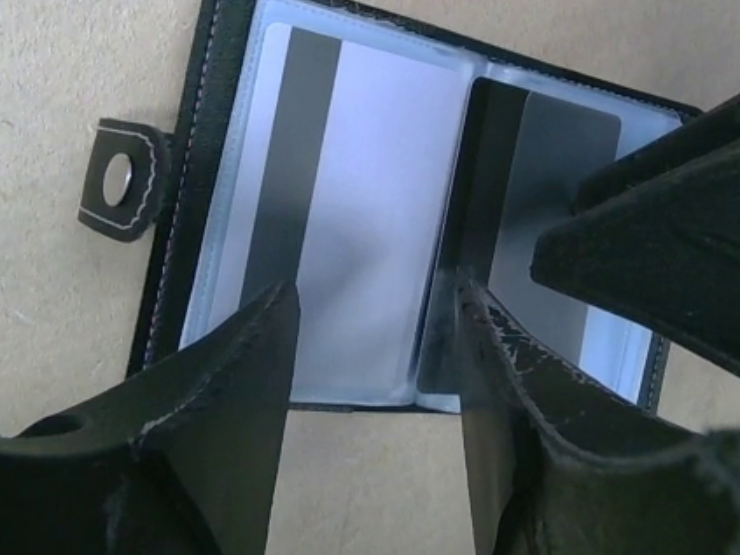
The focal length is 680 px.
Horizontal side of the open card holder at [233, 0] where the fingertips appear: right
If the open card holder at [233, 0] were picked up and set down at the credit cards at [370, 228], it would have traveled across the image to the right.
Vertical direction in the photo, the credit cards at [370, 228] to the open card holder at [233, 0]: up.
